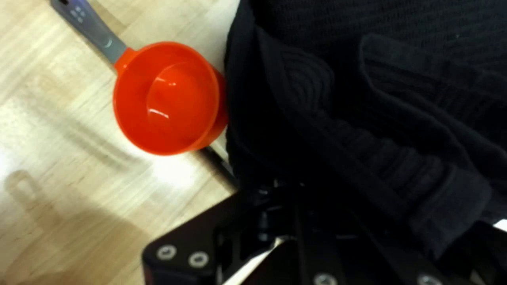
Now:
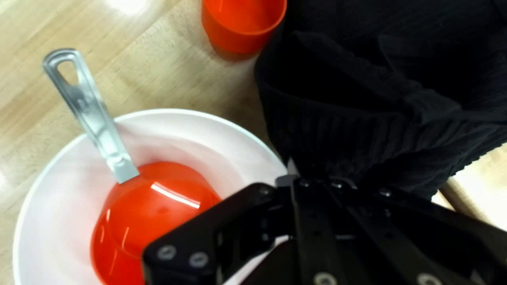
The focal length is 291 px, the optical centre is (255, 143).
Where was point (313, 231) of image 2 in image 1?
on the gripper
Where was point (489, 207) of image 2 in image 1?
out of view
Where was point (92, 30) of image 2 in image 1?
out of view
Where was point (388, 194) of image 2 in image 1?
on the gripper
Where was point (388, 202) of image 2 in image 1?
on the gripper
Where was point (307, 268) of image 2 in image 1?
on the gripper
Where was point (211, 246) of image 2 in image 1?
on the gripper
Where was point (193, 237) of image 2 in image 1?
on the gripper
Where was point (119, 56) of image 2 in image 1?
out of view
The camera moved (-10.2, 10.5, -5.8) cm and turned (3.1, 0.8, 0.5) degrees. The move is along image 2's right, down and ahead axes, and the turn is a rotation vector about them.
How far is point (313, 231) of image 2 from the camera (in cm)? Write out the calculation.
Same point in image 1: it moves with the camera, so can't triangulate
Estimated depth ≈ 9.0 cm
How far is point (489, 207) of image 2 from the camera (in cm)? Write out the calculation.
Same point in image 1: out of view, so can't triangulate
Estimated depth ≈ 28.6 cm
